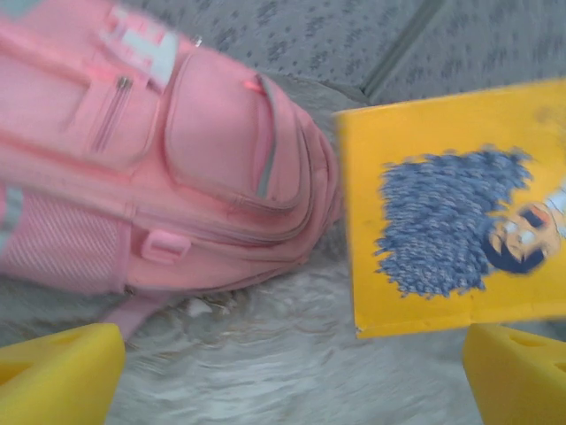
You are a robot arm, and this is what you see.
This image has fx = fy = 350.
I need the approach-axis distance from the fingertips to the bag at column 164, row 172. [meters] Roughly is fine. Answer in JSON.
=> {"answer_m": 0.20}
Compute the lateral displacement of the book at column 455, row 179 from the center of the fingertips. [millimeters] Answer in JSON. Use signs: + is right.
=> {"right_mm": 86}
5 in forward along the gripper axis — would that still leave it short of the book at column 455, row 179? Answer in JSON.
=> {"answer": false}
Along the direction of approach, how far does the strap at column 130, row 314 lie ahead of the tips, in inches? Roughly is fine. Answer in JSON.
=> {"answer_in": 6}
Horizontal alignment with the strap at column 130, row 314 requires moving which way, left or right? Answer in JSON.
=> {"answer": "left"}
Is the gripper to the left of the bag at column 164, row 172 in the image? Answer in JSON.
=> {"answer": false}
